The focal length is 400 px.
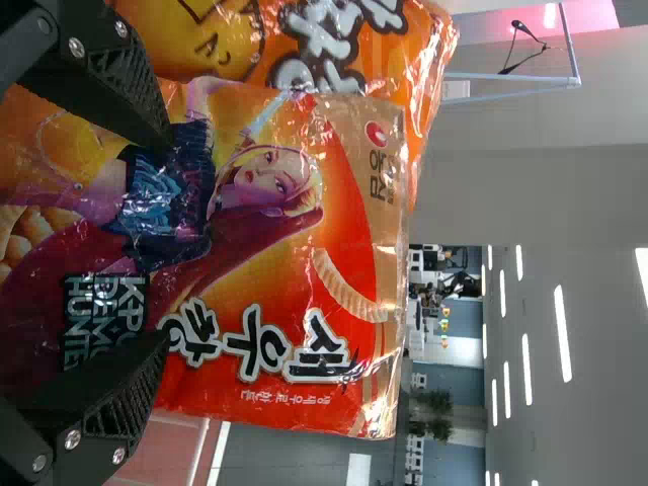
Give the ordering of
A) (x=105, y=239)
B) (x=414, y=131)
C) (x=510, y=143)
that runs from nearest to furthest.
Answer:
(x=105, y=239) < (x=414, y=131) < (x=510, y=143)

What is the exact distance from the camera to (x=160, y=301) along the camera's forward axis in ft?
0.50

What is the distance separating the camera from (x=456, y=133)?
1.59 meters

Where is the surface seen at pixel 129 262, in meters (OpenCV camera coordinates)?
(-0.075, 0.008, 0.150)

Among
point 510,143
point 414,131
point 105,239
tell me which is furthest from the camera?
point 510,143

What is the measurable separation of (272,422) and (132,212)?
0.10 m

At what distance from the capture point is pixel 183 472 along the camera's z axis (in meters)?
0.17

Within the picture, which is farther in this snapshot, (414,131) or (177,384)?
(414,131)

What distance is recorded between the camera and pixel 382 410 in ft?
0.54

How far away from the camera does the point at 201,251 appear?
15.5cm

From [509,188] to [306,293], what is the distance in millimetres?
1741

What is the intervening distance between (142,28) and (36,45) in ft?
0.40

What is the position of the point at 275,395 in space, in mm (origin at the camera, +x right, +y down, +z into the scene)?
(-20, 60, 155)

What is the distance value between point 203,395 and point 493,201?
1838mm

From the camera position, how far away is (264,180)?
0.16m

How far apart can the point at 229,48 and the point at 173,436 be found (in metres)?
0.18

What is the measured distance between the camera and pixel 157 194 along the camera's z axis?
0.495 feet

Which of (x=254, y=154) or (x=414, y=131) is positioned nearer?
(x=254, y=154)

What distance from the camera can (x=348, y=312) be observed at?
0.16m

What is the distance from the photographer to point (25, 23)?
0.274 feet

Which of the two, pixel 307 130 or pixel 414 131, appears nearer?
pixel 307 130

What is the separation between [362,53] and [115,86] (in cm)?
14.8

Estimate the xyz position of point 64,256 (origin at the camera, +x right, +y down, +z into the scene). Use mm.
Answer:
(-98, 6, 147)
